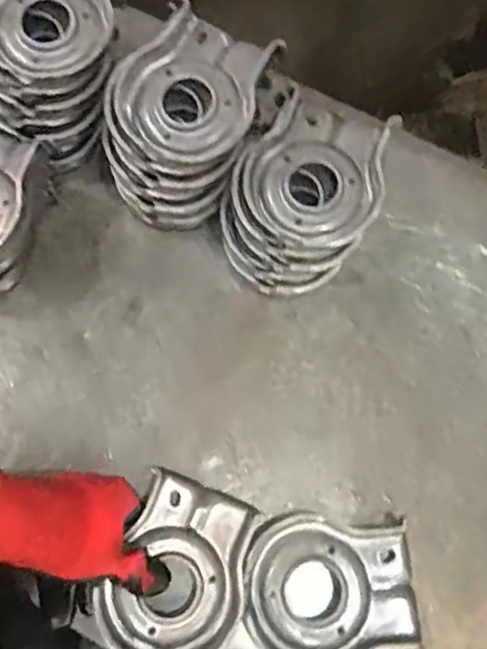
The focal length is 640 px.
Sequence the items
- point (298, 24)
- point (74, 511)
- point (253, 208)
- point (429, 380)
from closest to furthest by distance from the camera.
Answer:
point (74, 511)
point (253, 208)
point (429, 380)
point (298, 24)

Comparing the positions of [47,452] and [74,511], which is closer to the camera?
[74,511]

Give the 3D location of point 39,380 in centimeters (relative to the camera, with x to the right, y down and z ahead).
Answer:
(-16.4, 4.5, 51.3)

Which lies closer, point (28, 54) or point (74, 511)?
point (74, 511)

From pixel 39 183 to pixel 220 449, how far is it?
0.25 meters

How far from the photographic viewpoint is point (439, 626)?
0.49m

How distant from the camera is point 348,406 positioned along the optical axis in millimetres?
524

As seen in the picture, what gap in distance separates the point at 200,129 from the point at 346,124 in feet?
0.38

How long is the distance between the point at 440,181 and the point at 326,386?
218 millimetres

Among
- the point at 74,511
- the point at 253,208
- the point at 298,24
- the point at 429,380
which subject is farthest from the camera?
the point at 298,24

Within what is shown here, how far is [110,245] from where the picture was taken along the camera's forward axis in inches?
21.81

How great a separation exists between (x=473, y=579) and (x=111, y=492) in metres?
0.28

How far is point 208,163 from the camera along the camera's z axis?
1.590ft

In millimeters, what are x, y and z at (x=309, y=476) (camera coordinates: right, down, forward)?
(51, 119, 511)

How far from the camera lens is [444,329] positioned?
54.7cm

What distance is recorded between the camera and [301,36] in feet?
5.67

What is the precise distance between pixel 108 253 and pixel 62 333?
0.08 meters

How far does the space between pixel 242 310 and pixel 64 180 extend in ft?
0.67

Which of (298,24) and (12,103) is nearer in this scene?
(12,103)

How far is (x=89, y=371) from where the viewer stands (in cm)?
52.0

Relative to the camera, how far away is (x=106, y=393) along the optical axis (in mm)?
515

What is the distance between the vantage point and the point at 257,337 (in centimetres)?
53.6

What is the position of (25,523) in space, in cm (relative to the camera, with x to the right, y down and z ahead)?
(-12.8, 11.7, 37.9)
